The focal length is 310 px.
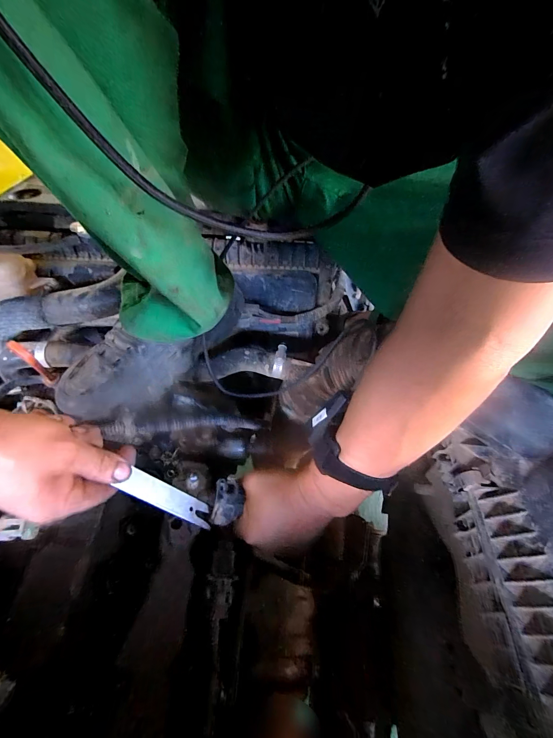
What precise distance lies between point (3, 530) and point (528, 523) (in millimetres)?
405

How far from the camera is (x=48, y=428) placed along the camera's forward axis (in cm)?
23.5

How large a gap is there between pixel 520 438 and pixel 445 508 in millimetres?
133

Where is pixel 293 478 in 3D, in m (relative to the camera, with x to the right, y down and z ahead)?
(0.018, 0.115, 0.329)

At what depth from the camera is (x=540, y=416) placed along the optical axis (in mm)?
248

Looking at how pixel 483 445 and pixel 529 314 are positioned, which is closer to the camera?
pixel 529 314

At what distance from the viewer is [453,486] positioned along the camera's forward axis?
30.1 centimetres

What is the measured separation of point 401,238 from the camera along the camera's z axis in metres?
0.31

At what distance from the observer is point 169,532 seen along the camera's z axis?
314 millimetres

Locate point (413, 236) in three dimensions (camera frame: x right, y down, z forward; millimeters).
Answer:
(129, -125, 294)

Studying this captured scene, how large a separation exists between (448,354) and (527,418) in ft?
0.41

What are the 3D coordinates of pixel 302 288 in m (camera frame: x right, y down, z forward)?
(0.039, -0.122, 0.475)

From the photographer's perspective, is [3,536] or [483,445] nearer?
[3,536]

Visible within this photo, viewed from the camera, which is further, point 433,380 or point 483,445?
point 483,445

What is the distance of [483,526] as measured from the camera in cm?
26.5

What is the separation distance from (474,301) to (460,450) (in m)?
0.20

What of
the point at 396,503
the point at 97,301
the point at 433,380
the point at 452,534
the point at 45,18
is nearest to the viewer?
the point at 45,18

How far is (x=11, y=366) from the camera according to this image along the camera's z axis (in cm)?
42.3

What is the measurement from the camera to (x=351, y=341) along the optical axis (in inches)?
14.44

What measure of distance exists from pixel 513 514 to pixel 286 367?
0.28 m

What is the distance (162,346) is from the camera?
0.37 m

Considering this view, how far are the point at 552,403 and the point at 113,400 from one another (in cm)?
40.8

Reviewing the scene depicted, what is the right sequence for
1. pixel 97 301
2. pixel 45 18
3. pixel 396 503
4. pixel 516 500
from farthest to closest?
pixel 396 503, pixel 97 301, pixel 516 500, pixel 45 18
